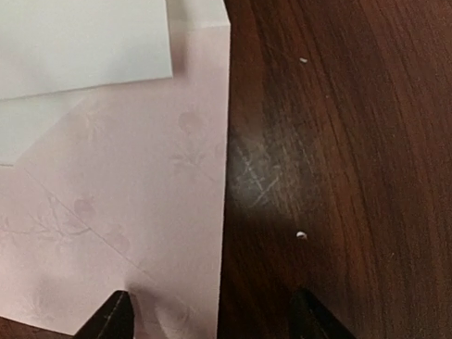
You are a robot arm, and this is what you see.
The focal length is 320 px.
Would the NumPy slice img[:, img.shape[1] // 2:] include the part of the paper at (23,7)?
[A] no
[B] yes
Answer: [A]
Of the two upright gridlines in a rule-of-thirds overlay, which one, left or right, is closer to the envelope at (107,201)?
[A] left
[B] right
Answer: [A]
